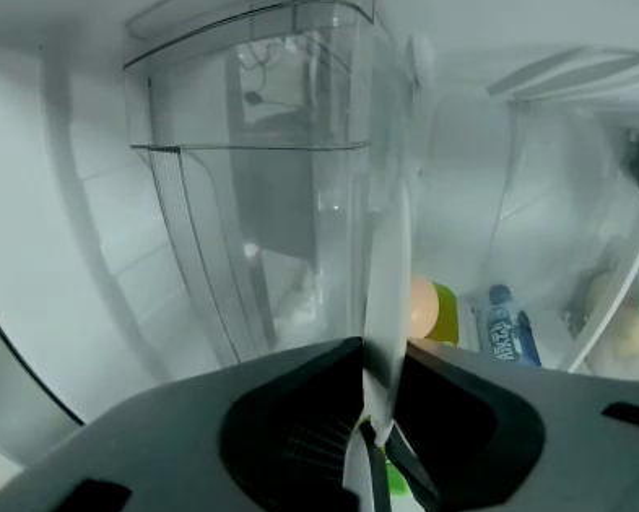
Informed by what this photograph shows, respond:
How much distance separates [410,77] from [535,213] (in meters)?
0.299

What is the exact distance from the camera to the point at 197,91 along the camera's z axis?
0.097 meters

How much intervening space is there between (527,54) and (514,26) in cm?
5.0

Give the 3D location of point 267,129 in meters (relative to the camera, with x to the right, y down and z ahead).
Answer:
(-0.023, -0.051, 0.094)

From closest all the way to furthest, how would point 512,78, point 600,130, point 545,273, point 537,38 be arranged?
point 537,38, point 512,78, point 600,130, point 545,273

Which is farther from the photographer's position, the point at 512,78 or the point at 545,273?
the point at 545,273

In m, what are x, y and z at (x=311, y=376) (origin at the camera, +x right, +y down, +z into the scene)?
(-0.004, 0.039, 0.078)

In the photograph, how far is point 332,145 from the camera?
0.092m

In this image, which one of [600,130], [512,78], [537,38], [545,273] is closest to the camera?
[537,38]

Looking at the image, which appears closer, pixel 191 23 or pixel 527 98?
pixel 191 23

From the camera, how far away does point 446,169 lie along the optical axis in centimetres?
32.6

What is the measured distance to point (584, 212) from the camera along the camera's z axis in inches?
9.92

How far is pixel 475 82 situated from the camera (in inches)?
8.05

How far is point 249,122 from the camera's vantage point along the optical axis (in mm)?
95

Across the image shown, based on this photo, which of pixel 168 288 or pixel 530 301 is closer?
pixel 168 288

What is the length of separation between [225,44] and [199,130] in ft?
0.137

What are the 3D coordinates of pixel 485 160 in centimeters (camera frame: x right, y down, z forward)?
(24.5, -14.3, 29.3)

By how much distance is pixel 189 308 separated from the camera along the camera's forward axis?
21.8 cm

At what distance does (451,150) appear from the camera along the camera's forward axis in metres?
0.308

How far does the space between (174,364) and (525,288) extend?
1.760 ft

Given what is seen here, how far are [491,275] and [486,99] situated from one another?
30.9 centimetres

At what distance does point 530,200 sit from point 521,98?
0.166m

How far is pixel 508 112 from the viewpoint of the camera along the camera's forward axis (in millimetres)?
243
